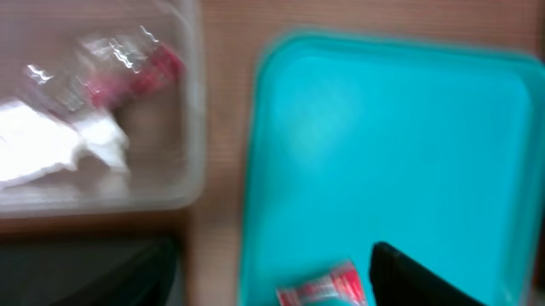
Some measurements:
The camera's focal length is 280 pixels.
<question>How far into the scene is point (480, 170), counting from the camera?</question>
<answer>29.7 centimetres</answer>
<question>Tell me the distance between the camera and point (526, 291).</question>
<answer>31.6 centimetres</answer>
<question>Looking at this photo, what's the depth of point (286, 291)?</question>
<answer>29.4 centimetres</answer>
<question>20 centimetres — is point (420, 63) closer than that to the camera? Yes or no?</question>
<answer>no</answer>
<question>Give me the range from the camera to point (96, 19).</question>
<answer>25.6 centimetres</answer>
<question>Guess how far point (298, 255) is from the lens.</question>
<answer>29.1 centimetres</answer>
<question>camera to point (176, 292) distance pls</question>
<answer>28.6 centimetres</answer>
<question>Judging from the image, how far is point (286, 291) from point (420, 63)?</question>
<answer>27.5 centimetres</answer>
